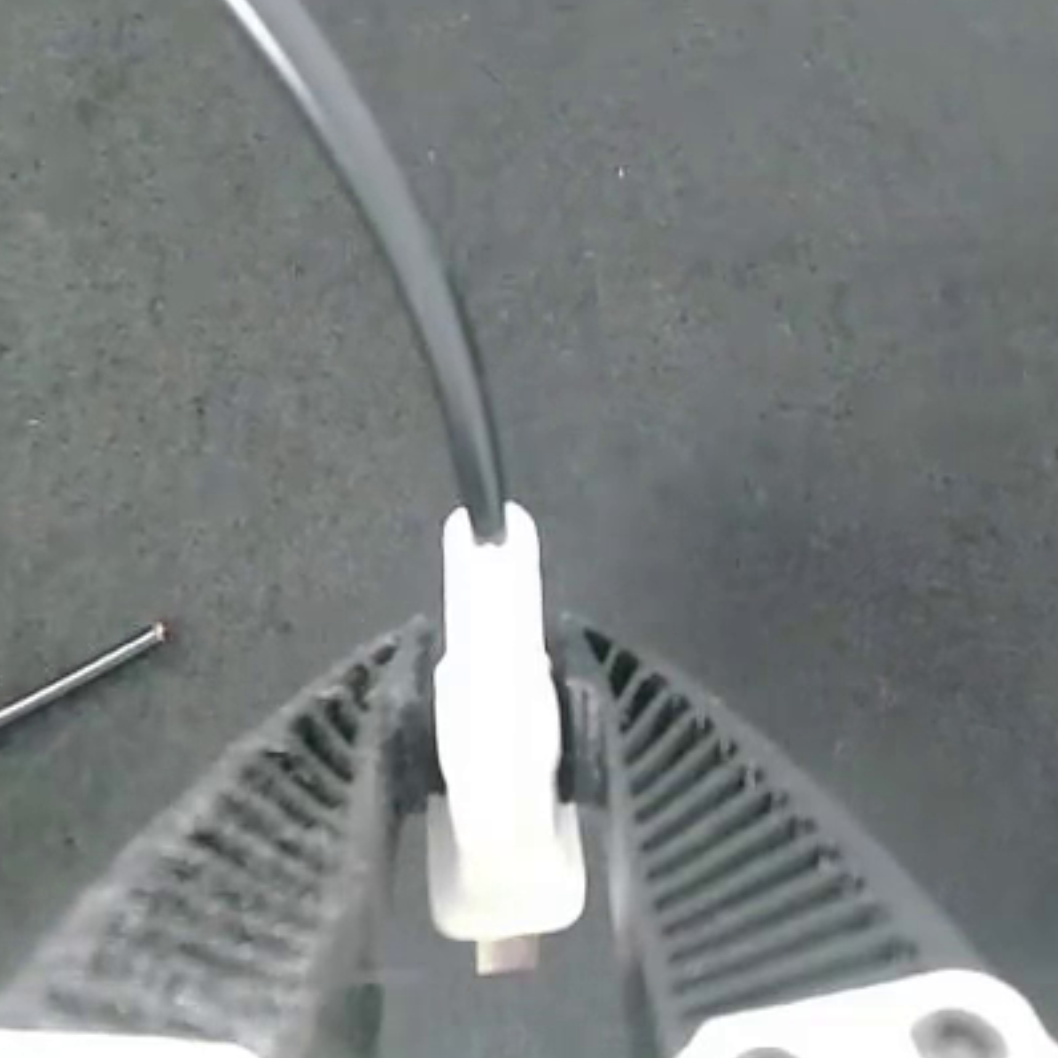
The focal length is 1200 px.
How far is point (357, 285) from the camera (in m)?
0.21
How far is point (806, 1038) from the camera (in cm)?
7.8
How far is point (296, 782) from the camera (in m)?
0.10
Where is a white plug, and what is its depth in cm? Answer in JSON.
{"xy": [506, 867], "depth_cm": 12.3}
